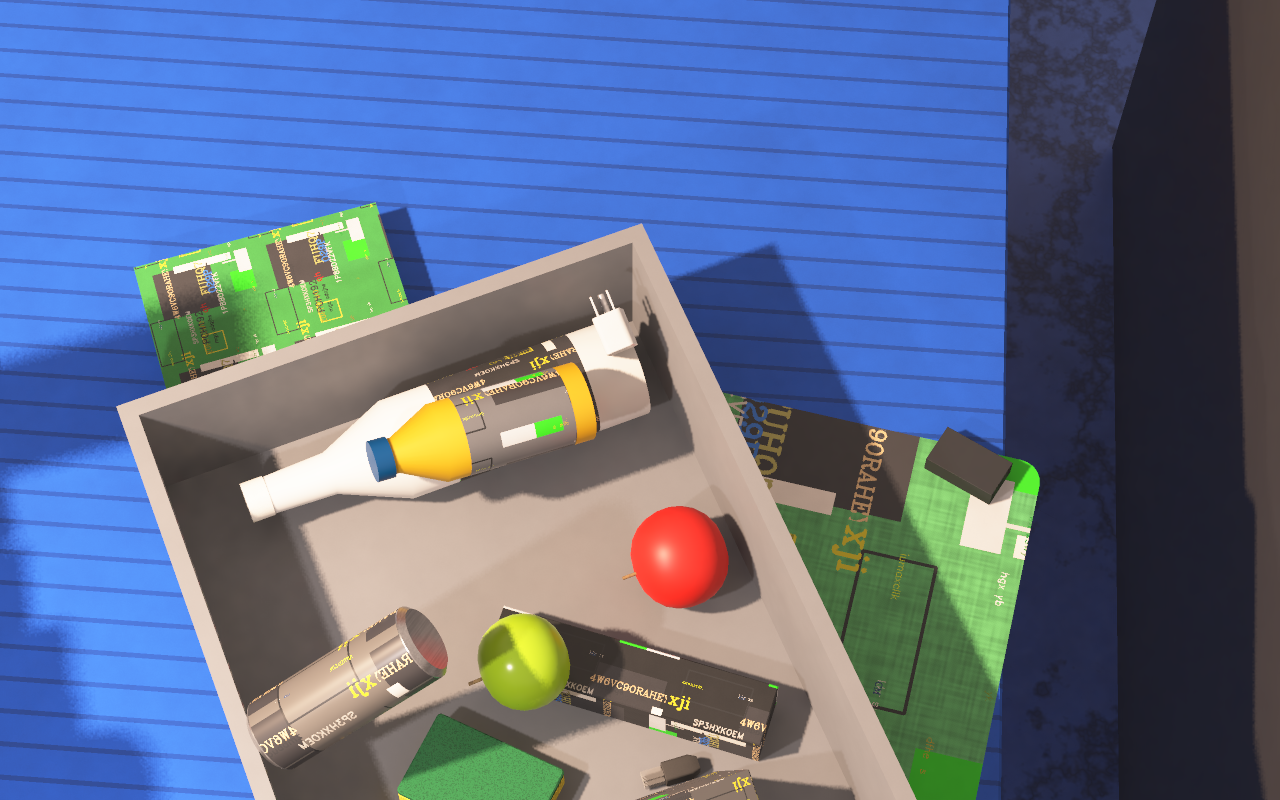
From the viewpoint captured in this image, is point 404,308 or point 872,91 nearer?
point 404,308

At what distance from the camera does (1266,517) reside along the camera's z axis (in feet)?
6.908

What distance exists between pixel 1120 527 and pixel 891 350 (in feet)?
3.203

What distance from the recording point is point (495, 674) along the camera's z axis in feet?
5.737

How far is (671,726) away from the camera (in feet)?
5.921

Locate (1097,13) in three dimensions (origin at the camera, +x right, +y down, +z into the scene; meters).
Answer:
(0.574, -0.485, 3.222)

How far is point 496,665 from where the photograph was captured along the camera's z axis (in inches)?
68.78

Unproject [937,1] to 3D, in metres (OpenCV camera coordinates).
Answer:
(0.245, -0.329, 2.119)

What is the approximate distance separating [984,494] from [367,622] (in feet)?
1.518

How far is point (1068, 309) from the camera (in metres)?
3.026

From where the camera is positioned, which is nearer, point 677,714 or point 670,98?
point 677,714

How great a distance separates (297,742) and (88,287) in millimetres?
484

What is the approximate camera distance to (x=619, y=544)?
6.199ft

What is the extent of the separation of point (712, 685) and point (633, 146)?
0.478m

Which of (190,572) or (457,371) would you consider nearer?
(190,572)

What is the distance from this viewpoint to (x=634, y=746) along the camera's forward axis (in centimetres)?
181.7

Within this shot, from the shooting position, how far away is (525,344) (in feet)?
6.368
